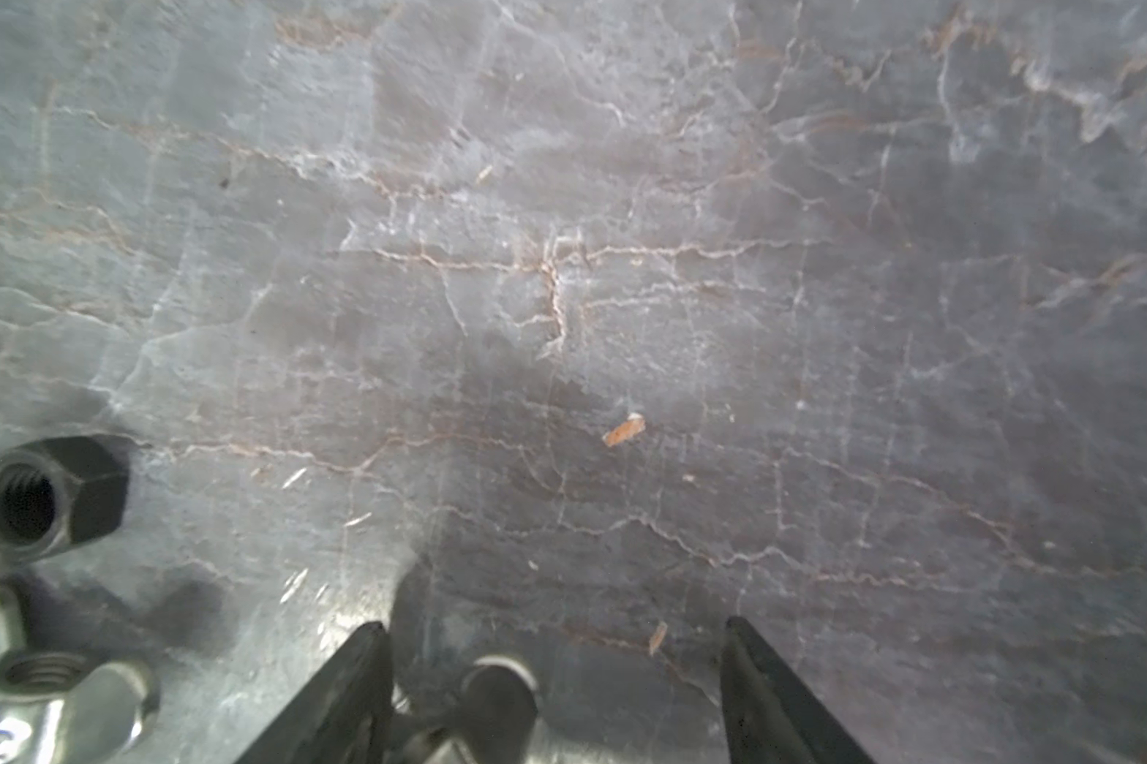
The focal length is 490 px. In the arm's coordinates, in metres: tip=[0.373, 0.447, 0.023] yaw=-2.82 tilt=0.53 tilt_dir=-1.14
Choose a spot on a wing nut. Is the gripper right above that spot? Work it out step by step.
Wing nut: pixel (472, 722)
Going straight down, the gripper lands at: (551, 643)
Gap right in the image ≈ -0.014 m
Gap up in the image ≈ -0.011 m
Image right, in the arm's axes = (cos(yaw), sin(yaw)) = (cos(-2.82), sin(-2.82)) = (-0.949, -0.316)
Image up, in the arm's axes = (-sin(yaw), cos(yaw)) = (0.316, -0.949)
Move = gap right · image right + gap up · image up = -0.014 · (-0.949, -0.316) + (-0.011) · (0.316, -0.949) = (0.010, 0.015) m
Target = tip + move = (0.373, 0.447) + (0.010, 0.015) = (0.383, 0.462) m
Distance to move = √(0.010² + 0.015²) = 0.018 m
Lined up (within 0.02 m)? 0.018 < 0.02, so yes
